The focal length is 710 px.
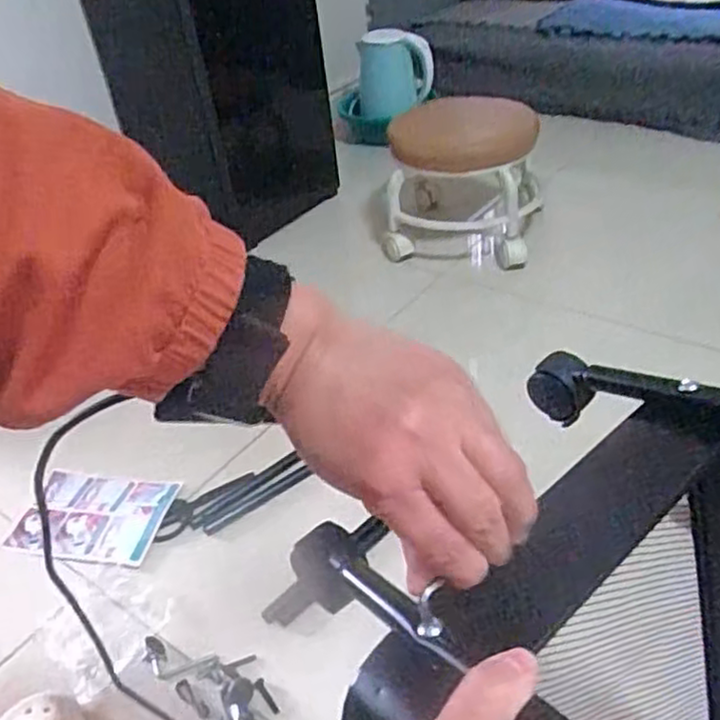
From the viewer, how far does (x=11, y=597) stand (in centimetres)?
85.1

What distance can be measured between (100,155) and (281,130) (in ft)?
4.66

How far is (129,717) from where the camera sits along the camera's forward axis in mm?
719

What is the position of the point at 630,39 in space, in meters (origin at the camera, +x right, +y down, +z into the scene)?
(0.715, -0.848, 1.880)

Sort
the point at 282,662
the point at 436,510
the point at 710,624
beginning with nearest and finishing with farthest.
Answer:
the point at 436,510 < the point at 710,624 < the point at 282,662

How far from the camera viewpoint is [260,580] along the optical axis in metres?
0.83

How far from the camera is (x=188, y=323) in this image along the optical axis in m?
0.27

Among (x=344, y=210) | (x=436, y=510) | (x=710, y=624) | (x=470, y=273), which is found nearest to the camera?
(x=436, y=510)

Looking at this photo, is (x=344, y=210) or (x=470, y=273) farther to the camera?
(x=344, y=210)

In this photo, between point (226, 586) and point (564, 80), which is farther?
point (564, 80)

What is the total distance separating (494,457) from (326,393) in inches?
2.79

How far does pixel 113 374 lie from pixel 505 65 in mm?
1999

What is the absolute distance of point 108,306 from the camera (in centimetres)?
25.2

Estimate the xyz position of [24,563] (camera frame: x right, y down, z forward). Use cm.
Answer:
(-41.9, 25.4, 88.7)

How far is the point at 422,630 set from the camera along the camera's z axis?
0.29m

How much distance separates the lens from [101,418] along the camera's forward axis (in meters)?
1.11

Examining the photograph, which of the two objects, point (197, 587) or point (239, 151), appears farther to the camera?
point (239, 151)

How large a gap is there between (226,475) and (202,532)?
9.5 centimetres

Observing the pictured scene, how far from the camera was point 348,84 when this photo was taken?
2057mm

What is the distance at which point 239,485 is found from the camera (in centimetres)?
94.1

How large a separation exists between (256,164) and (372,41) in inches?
18.44

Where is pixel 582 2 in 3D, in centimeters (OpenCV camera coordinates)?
(61.8, -99.4, 197.4)

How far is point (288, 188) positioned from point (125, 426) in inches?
30.86
